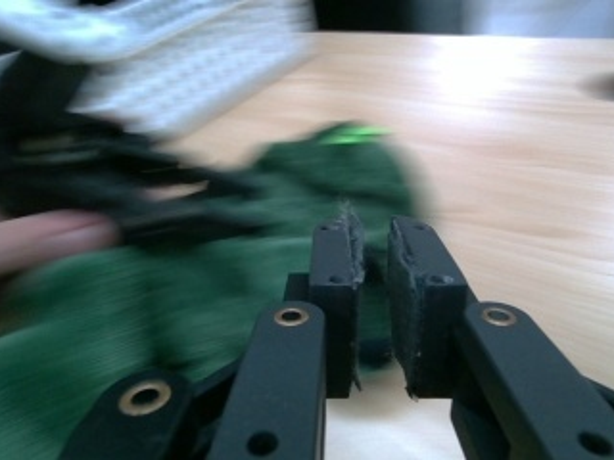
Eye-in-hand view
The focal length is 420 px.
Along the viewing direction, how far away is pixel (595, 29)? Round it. ~163 cm.
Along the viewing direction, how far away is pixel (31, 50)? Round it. ~16 cm.
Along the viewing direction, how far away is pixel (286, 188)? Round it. ~25 cm.
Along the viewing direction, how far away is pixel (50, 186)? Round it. ~17 cm.
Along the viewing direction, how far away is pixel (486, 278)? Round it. ~19 cm.
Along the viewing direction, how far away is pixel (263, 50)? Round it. ~41 cm.
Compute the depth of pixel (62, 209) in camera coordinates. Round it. ~18 cm.
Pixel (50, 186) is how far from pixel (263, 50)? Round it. ~29 cm.
